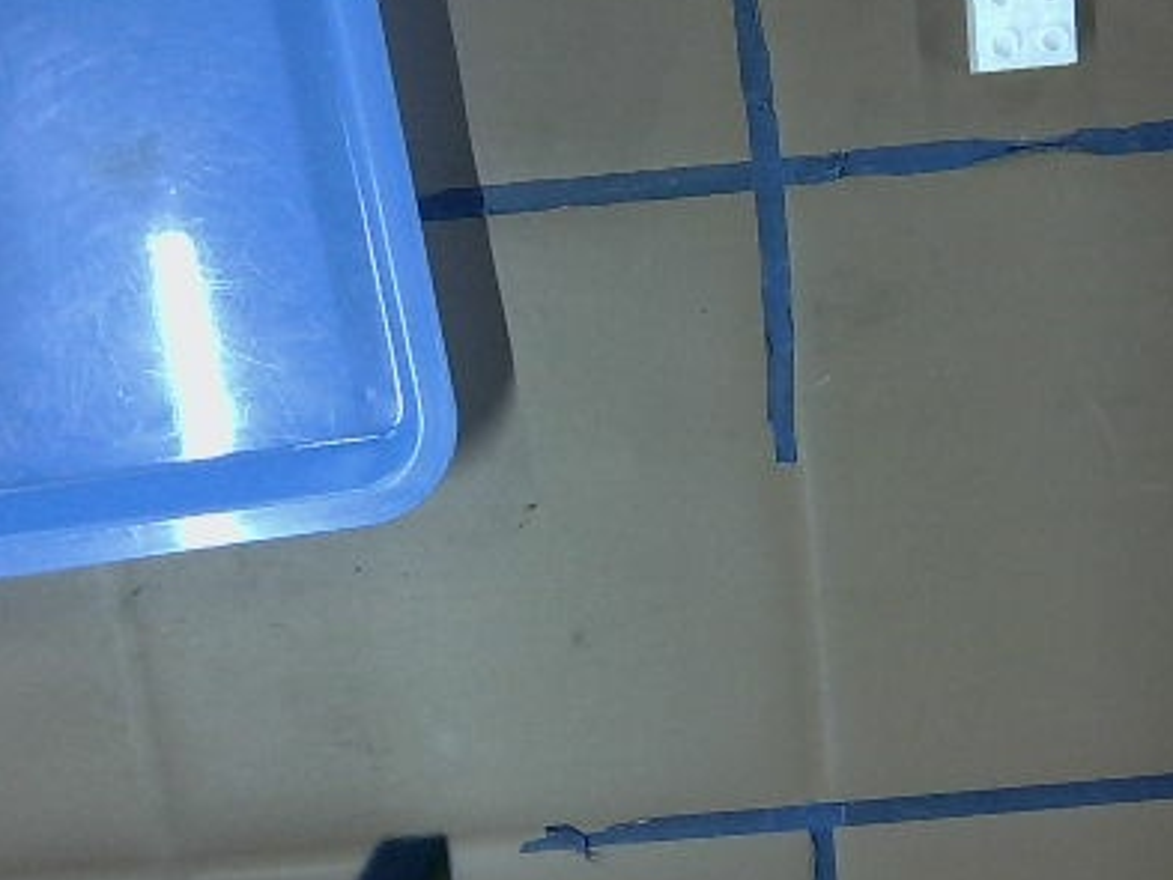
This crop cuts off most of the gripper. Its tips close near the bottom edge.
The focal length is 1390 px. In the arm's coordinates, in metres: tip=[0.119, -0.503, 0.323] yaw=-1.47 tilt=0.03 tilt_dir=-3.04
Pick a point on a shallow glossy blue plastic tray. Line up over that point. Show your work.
Shallow glossy blue plastic tray: at (117, 287)
Where the gripper would land: (800, 393)
Offset right in the image ~ -0.235 m
Offset up in the image ~ 0.043 m
Image right, in the arm's axes = (cos(yaw), sin(yaw)) = (cos(-1.47), sin(-1.47)) = (0.101, -0.995)
Image up, in the arm's axes = (-sin(yaw), cos(yaw)) = (0.995, 0.101)
Move = offset right * image right + offset up * image up = -0.235 * (0.101, -0.995) + 0.043 * (0.995, 0.101) = (0.019, 0.238) m
New position = tip + move = (0.119, -0.503) + (0.019, 0.238) = (0.138, -0.265) m
Length of the move = sqrt(0.019**2 + 0.238**2) = 0.239 m
Lined up already (within 0.02 m)? 0.239 >= 0.02, so no
